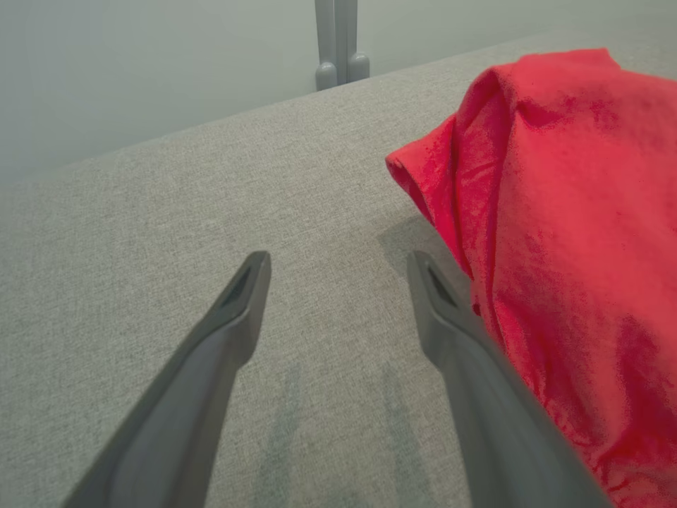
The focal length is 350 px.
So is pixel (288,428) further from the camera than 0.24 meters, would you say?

No

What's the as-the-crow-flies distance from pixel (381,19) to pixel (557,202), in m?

0.607

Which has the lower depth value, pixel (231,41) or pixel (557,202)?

pixel (557,202)

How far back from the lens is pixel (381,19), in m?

0.581

